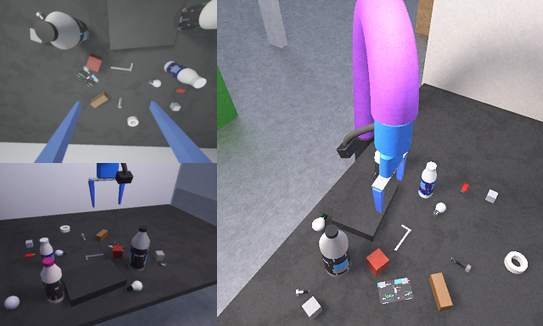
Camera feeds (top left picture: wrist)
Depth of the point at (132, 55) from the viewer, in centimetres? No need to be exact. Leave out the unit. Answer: 34
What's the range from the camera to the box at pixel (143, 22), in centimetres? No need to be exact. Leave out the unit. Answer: 27
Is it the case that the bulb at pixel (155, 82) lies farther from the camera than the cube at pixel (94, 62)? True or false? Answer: true
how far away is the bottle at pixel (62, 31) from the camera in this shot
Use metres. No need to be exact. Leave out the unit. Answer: 0.16
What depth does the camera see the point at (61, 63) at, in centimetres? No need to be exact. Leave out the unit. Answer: 36
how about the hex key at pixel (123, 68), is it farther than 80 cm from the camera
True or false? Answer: false
